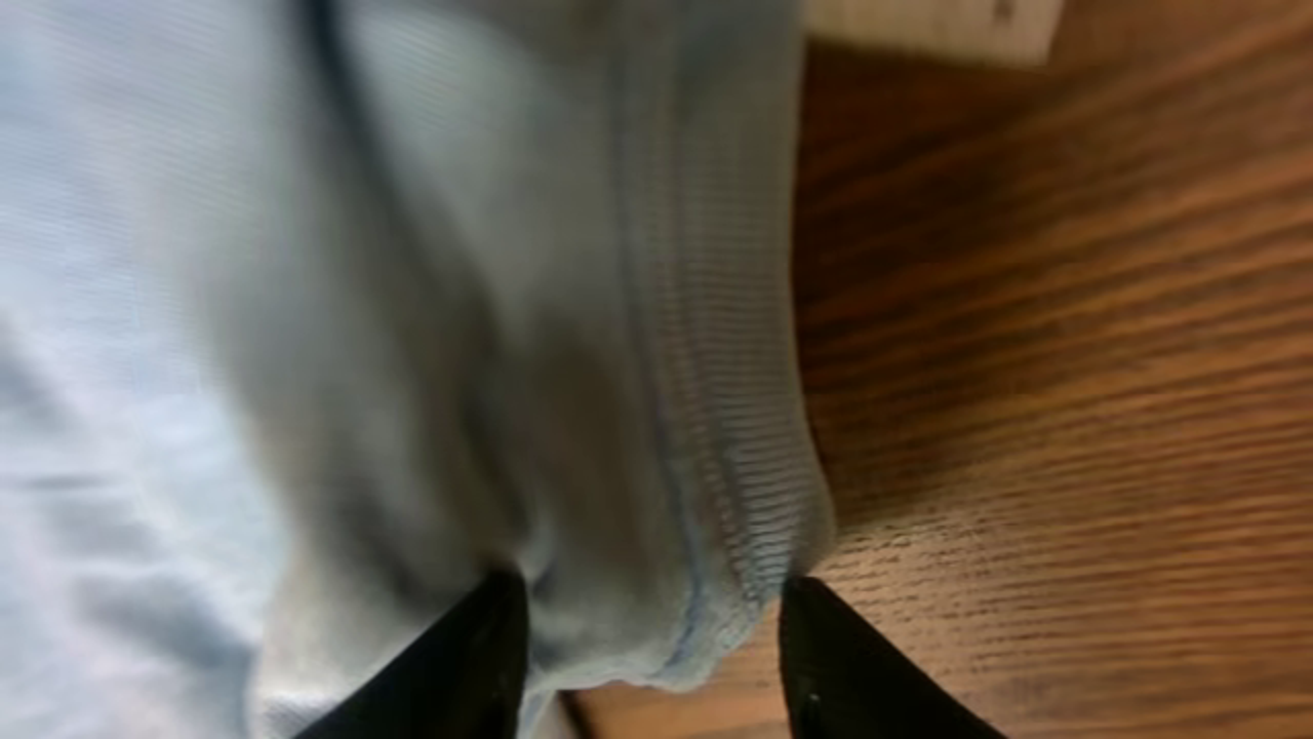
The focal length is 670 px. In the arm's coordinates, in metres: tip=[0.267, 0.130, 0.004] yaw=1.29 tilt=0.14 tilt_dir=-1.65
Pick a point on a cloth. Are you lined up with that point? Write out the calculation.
Cloth: pixel (362, 393)
Going straight down, the gripper lands at: (656, 574)
Gap right in the image ≈ -0.046 m
Gap up in the image ≈ 0.025 m
Image right, in the arm's axes = (cos(yaw), sin(yaw)) = (cos(1.29), sin(1.29)) = (0.277, 0.961)
Image up, in the arm's axes = (-sin(yaw), cos(yaw)) = (-0.961, 0.277)
Move = gap right × image right + gap up × image up = -0.046 × (0.277, 0.961) + 0.025 × (-0.961, 0.277) = (-0.037, -0.037) m
Target = tip + move = (0.267, 0.130) + (-0.037, -0.037) = (0.230, 0.093) m
Distance to move = √((-0.037)² + (-0.037)²) = 0.052 m
Lined up (within 0.02 m)? 0.052 ≥ 0.02, so no
